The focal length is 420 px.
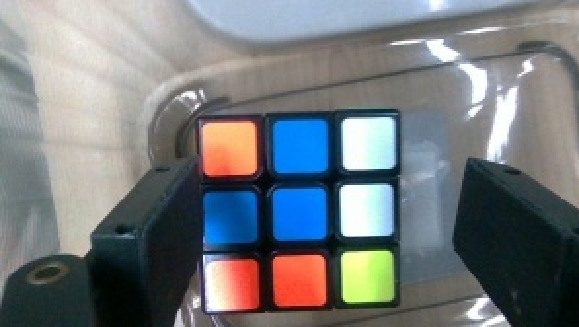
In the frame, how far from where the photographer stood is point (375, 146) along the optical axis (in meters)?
0.14

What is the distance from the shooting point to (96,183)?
176 mm

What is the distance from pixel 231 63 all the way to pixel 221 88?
11 mm

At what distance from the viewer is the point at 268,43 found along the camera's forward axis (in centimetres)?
17.4

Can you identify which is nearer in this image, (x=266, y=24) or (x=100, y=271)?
(x=100, y=271)

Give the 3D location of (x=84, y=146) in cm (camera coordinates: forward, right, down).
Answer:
(17.6, -8.6, -0.7)

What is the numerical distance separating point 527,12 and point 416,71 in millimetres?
54

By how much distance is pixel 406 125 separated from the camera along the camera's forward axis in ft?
0.58

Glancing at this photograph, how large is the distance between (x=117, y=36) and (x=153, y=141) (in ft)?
0.15

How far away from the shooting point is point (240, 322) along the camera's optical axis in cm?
17.9

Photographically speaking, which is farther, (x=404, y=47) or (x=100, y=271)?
(x=404, y=47)

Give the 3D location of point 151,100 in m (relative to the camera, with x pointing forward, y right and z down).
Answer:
(0.175, -0.057, -0.026)

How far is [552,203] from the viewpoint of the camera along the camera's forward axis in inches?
3.18

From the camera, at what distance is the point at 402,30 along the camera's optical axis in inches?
6.97

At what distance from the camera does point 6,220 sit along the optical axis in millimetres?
181

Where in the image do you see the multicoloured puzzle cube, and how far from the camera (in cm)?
(299, 213), 13.9 cm

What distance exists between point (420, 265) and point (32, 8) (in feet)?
0.64

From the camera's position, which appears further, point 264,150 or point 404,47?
point 404,47
